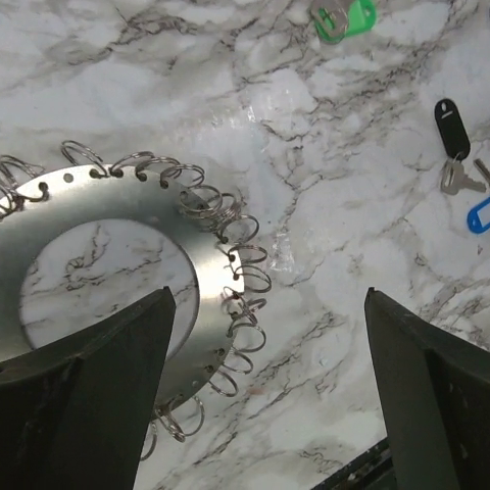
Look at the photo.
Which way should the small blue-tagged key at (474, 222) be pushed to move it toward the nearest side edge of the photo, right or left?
Right
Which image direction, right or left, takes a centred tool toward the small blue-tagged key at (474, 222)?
Right
